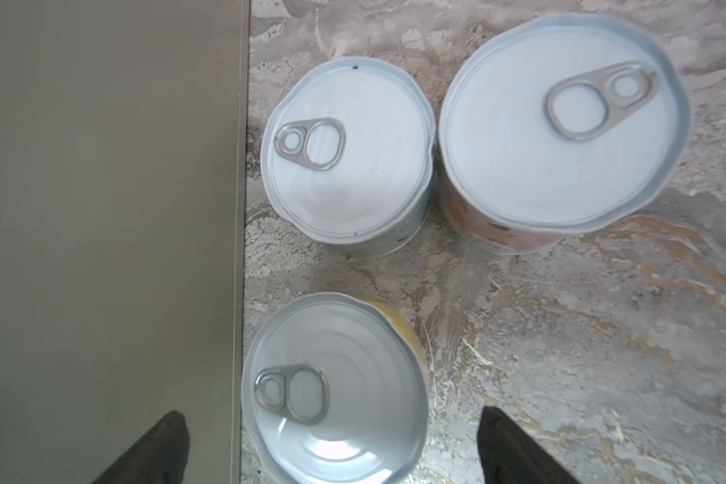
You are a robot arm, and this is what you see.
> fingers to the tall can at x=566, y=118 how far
about 12.7 cm
